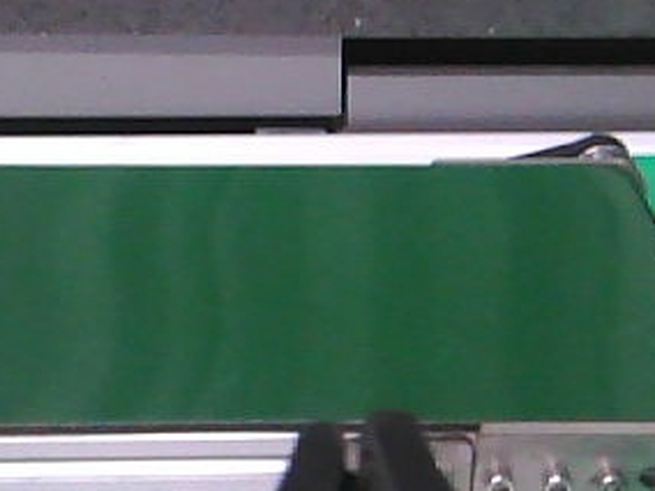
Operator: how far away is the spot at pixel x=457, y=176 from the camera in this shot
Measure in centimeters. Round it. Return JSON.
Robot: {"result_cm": 42}
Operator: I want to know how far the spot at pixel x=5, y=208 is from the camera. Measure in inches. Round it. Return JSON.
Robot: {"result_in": 16}
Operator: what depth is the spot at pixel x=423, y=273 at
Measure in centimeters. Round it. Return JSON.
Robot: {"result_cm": 36}
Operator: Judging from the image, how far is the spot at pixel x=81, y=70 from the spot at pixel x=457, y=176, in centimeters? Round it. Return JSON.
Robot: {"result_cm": 26}
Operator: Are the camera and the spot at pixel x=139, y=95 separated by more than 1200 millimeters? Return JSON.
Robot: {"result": false}
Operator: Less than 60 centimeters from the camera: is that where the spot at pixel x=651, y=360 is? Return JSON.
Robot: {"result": true}
